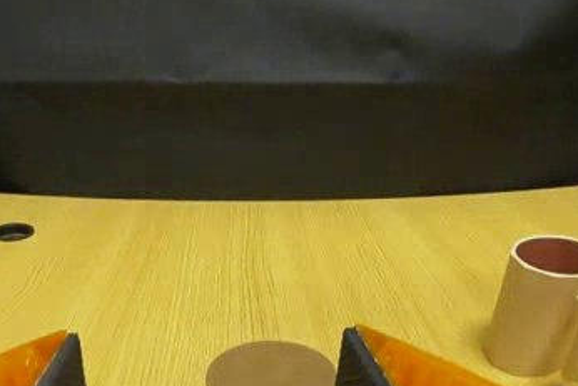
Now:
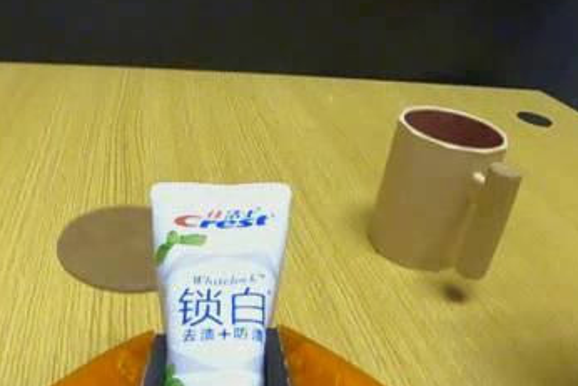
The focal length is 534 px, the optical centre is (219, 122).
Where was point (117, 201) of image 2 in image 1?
[256, 336]
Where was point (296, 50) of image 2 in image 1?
[407, 171]
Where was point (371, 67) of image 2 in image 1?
[478, 180]
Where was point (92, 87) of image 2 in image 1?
[219, 220]
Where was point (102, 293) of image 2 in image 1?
out of view
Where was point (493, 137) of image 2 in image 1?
out of view
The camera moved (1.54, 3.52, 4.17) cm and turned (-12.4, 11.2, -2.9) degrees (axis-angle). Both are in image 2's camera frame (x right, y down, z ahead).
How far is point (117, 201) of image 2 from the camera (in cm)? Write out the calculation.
Same point in image 1: (256, 336)
Lens distortion: too large to triangulate
Estimated depth ~ 35.6 cm
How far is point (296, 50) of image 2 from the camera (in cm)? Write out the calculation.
Same point in image 1: (407, 171)
Lens distortion: too large to triangulate
Estimated depth ~ 68.1 cm
